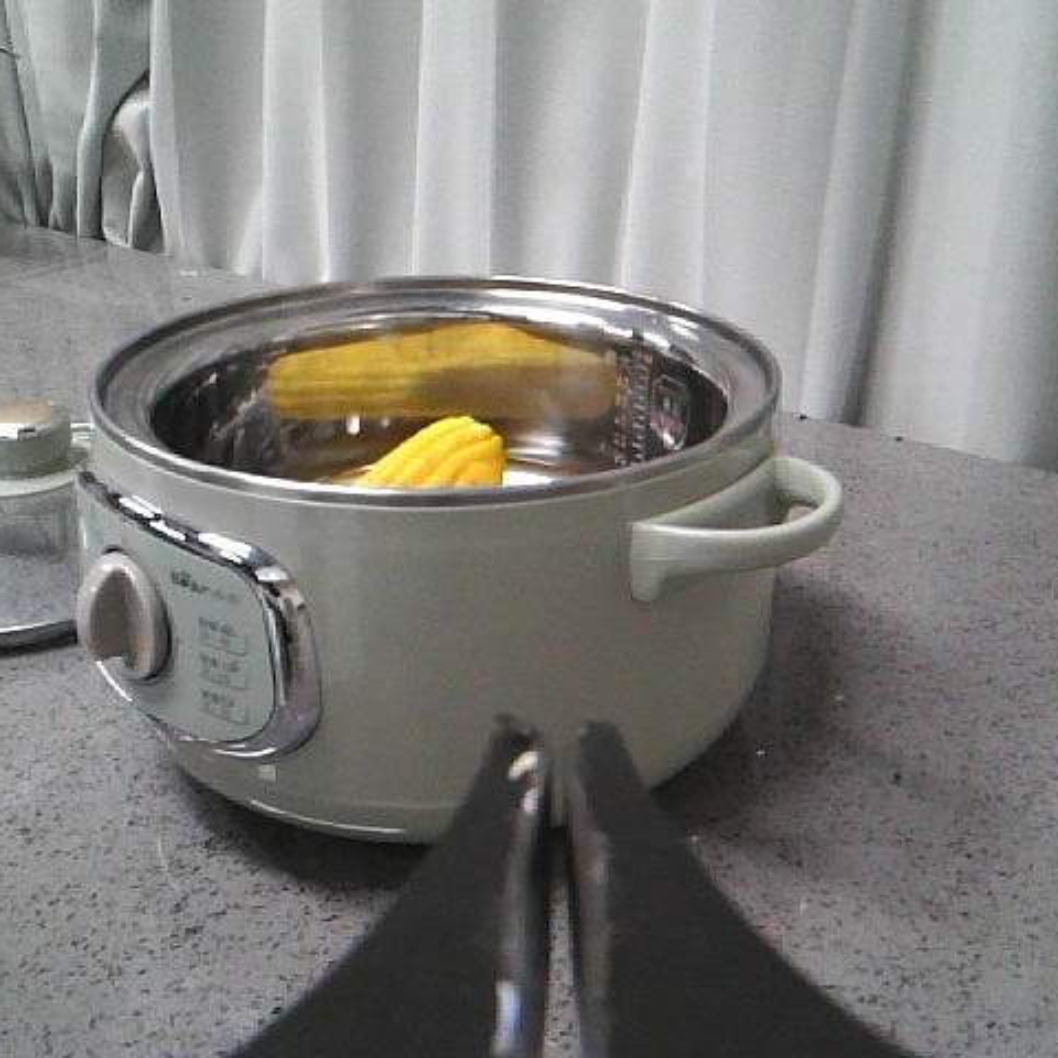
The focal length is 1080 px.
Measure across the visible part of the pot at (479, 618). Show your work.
Physical size ~ 22.5 cm
Edges: (80, 560), (794, 560)
Size in the image = 794 - 80 = 714 px
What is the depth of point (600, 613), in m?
0.307
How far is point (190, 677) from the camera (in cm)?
32.3
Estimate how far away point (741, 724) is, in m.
0.416
